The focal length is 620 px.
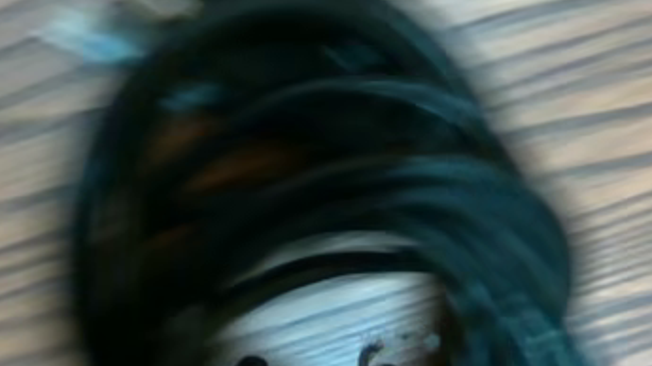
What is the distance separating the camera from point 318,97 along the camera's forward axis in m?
0.11

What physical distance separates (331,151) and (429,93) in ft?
0.07

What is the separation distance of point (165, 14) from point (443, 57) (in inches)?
1.95

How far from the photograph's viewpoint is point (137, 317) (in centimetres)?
11.4

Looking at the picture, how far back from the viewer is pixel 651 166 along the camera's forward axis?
0.387 ft

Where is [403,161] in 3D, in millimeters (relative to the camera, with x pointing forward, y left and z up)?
(110, -14, 4)

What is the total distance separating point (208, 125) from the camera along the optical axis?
0.11m

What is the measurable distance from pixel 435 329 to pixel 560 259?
28mm

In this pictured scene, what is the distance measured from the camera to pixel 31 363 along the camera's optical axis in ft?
0.39

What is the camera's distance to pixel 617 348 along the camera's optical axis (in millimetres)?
126

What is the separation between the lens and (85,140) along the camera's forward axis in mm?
109

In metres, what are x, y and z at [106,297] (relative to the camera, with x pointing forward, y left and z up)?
(0.114, 0.041, -0.021)

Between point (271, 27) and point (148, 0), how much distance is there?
0.071 ft

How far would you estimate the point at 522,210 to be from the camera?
11.6 cm

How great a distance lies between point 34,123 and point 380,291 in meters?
0.07

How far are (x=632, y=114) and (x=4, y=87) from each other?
0.11m

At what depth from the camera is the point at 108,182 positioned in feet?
0.36

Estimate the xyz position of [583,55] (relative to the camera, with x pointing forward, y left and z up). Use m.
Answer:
(0.113, -0.047, 0.024)
